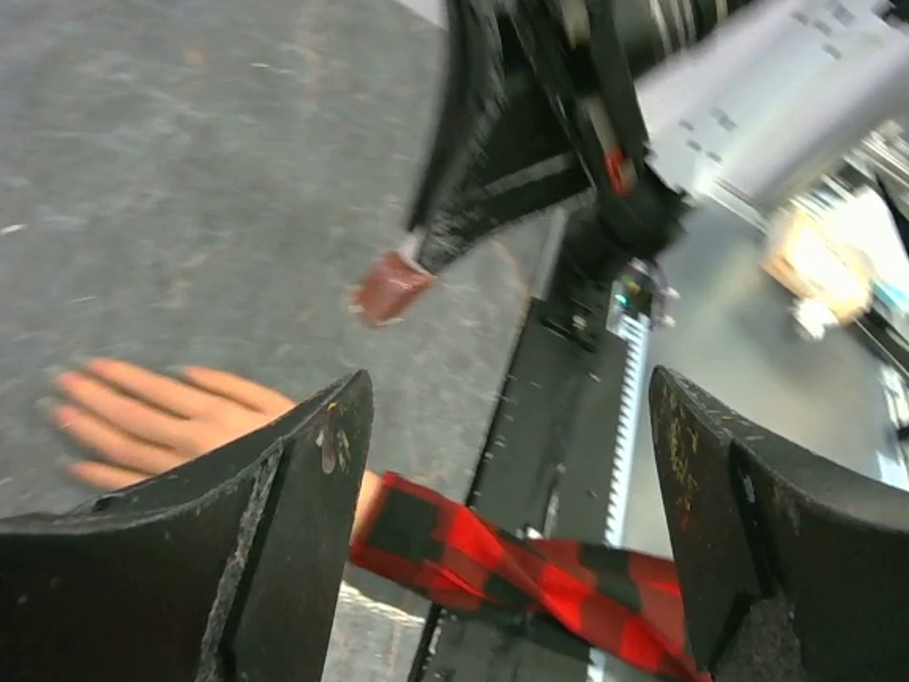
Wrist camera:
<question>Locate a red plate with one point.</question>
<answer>The camera can't see the red plate from here.</answer>
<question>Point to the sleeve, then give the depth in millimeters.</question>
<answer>x=524, y=571, 395 millimetres</answer>
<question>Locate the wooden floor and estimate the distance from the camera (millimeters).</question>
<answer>I'd need a view that shows the wooden floor, and this one doesn't.</answer>
